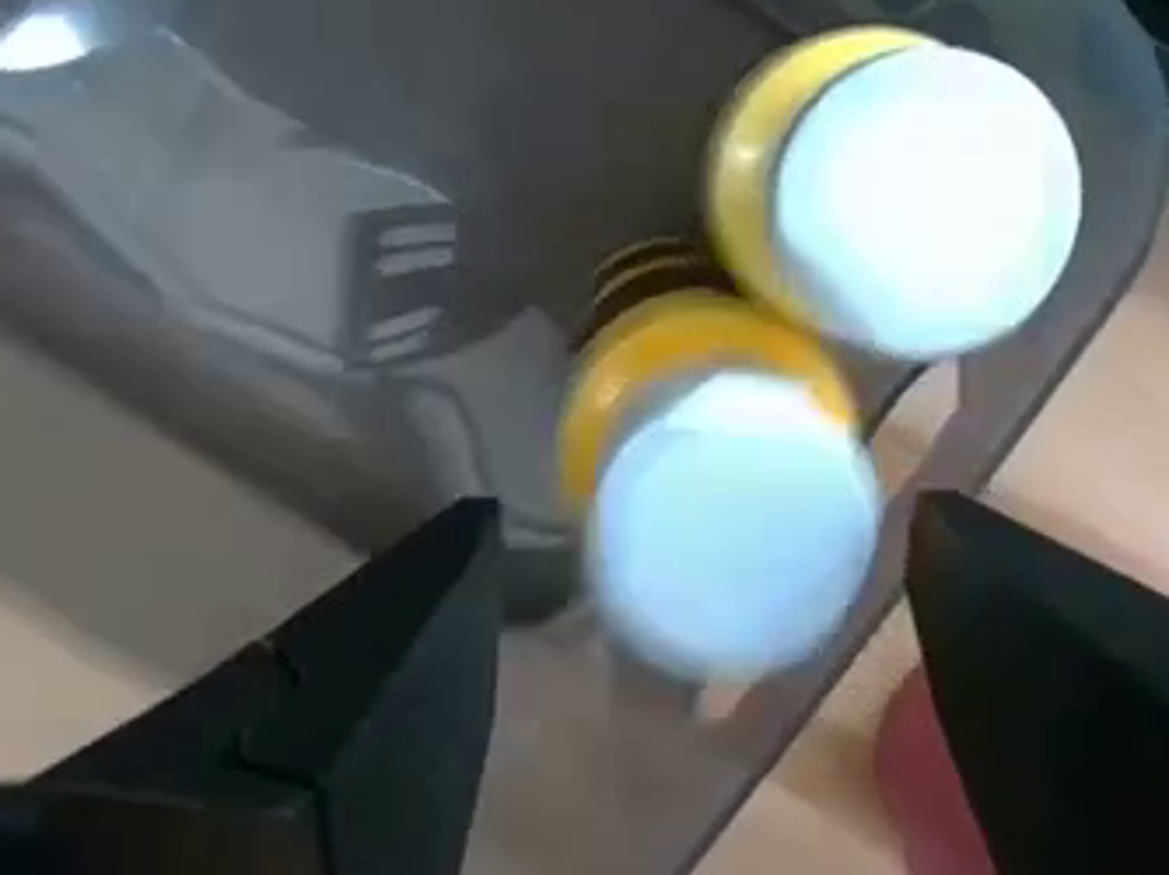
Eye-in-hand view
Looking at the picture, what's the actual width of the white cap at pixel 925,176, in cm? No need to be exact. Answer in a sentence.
The estimated width of the white cap at pixel 925,176 is 3 cm.

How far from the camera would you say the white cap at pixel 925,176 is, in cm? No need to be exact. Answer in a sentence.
In this image, the depth of the white cap at pixel 925,176 is roughly 10 cm.

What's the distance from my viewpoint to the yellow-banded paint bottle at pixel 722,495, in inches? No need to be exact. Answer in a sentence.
From where the picture was taken, the yellow-banded paint bottle at pixel 722,495 is about 4 in away.

